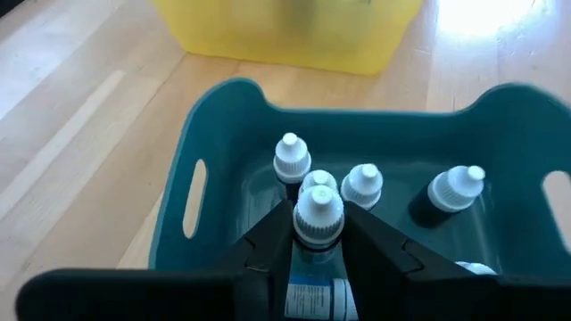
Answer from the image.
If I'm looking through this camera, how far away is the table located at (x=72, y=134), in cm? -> The camera is 19.5 centimeters from the table located at (x=72, y=134).
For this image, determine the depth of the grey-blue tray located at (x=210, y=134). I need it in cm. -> 12.9 centimeters.
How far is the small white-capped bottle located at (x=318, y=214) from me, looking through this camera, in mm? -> Maybe 84 millimeters.
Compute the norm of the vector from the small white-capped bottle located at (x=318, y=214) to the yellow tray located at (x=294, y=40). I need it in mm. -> It comes to 156 millimeters.
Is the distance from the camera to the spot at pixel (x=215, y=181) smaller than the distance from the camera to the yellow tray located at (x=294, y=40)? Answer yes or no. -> yes
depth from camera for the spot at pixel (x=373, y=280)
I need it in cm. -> Looks like 7.3 centimeters.
